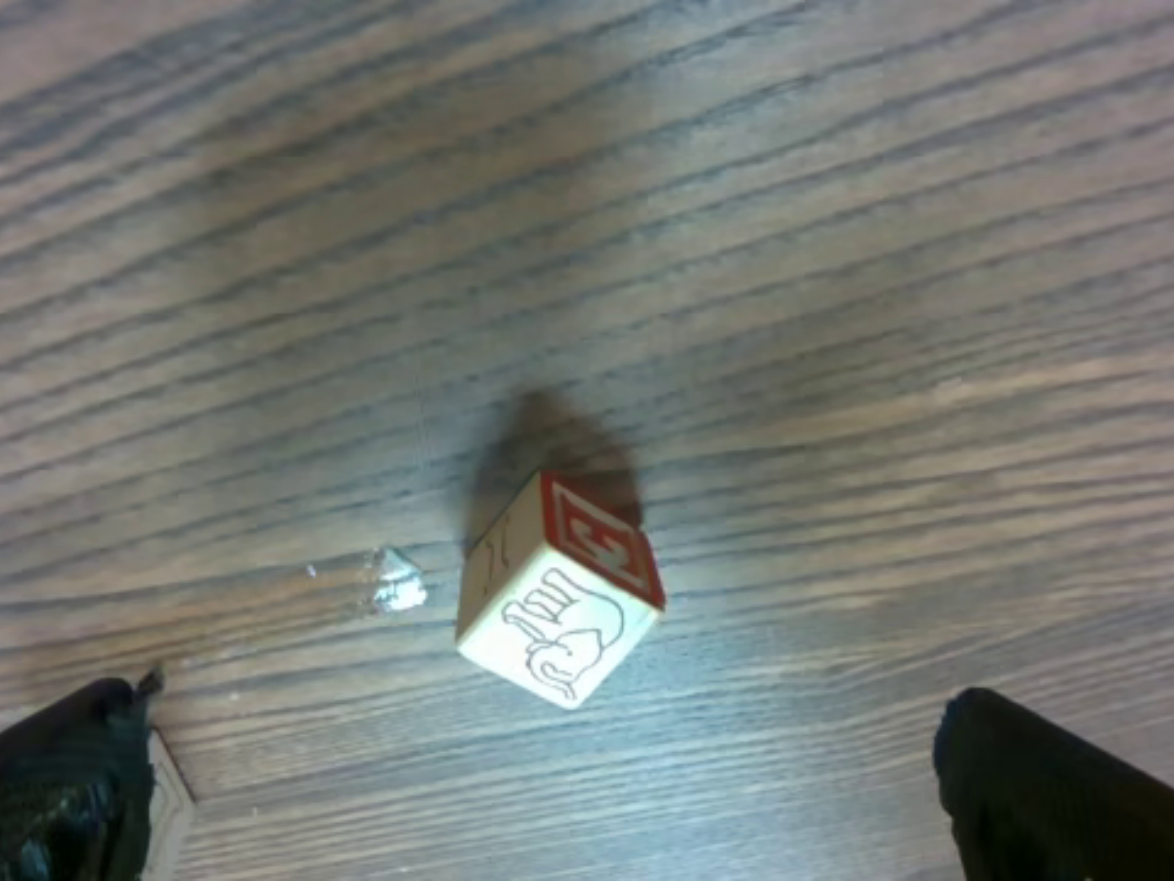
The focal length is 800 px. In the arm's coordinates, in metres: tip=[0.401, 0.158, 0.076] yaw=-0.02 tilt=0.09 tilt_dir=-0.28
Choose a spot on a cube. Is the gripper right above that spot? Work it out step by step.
Cube: pixel (561, 588)
Going straight down, the gripper lands at: (529, 435)
Error right in the picture ≈ 0.004 m
Error up in the picture ≈ -0.017 m
Picture right, in the arm's axes = (cos(yaw), sin(yaw)) = (cos(-0.02), sin(-0.02)) = (1.000, -0.020)
Picture up, in the arm's axes = (-sin(yaw), cos(yaw)) = (0.020, 1.000)
Move = error right · picture right + error up · picture up = 0.004 · (1.000, -0.020) + (-0.017) · (0.020, 1.000) = (0.004, -0.017) m
Target = tip + move = (0.401, 0.158) + (0.004, -0.017) = (0.405, 0.141) m
Length of the move = √(0.004² + (-0.017)²) = 0.017 m
Lined up (within 0.02 m)? 0.017 < 0.02, so yes
